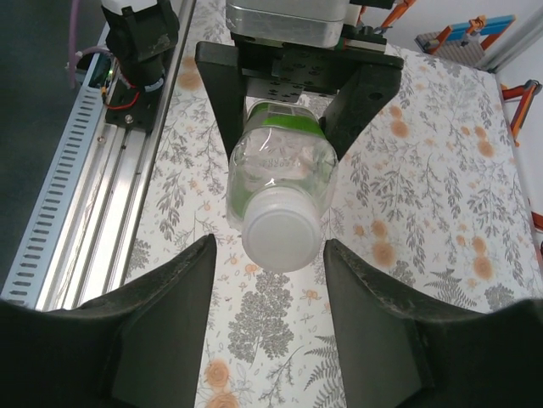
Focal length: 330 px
Measuring how far the white cap near 282,230 is from the aluminium base rail near 128,170, with the tape's end hooked on the aluminium base rail near 128,170, which way does the tape run across the photo: left or right?

right

Shifting the aluminium base rail near 128,170 which way, left or right in the camera view, would widen the horizontal gap between it and the white cap near 282,230?

left

